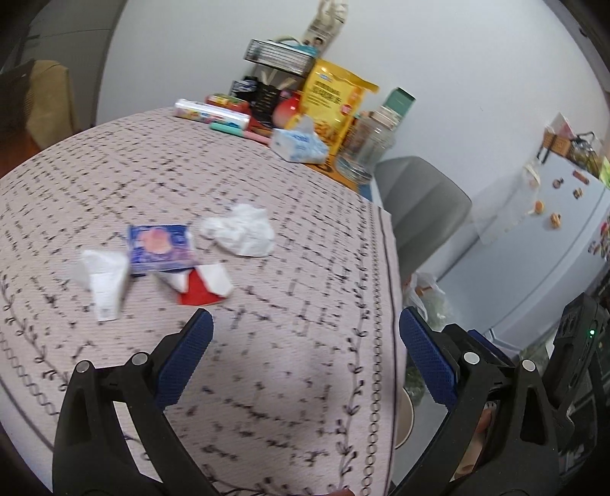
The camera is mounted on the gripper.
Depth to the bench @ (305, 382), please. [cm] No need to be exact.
around 18 centimeters
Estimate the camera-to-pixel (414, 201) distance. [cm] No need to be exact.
around 86 centimeters
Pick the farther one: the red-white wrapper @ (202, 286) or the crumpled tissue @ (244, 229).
the crumpled tissue
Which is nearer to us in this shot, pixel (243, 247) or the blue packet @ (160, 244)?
the blue packet @ (160, 244)
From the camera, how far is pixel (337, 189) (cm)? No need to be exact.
around 54 centimeters
